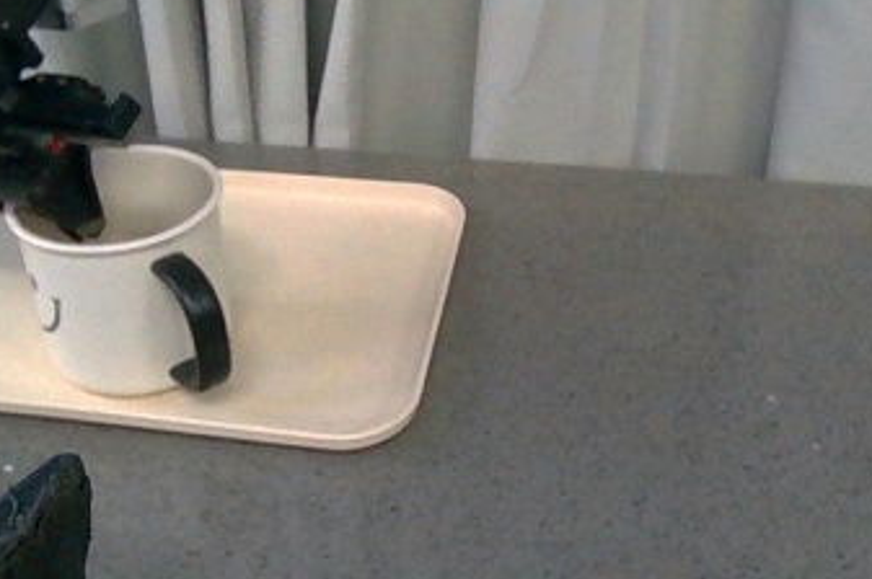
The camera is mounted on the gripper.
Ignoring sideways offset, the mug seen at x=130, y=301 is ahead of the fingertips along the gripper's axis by 0.299m.
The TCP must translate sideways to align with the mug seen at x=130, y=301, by 0.139m left.
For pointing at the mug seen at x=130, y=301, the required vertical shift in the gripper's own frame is down.
